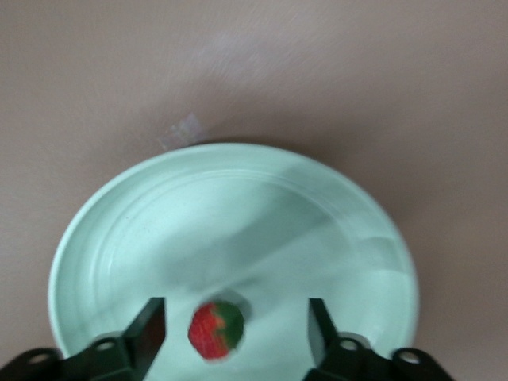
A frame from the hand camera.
(1) Does the end effector need a leftward or rightward shift to align with the mint-green plate at x=256, y=222?
Solution: Right.
(2) State the up/down offset of the strawberry at x=216, y=329 from the gripper's pointing line in the tool frame. Answer in centimeters.
Solution: Down: 1.3 centimeters.
(3) Please report the distance between the lens and the mint-green plate at x=256, y=222. Answer in centimeters.
Solution: 17.8 centimeters.
(4) left or right of the jaws: the strawberry at x=216, y=329
Solution: Left.
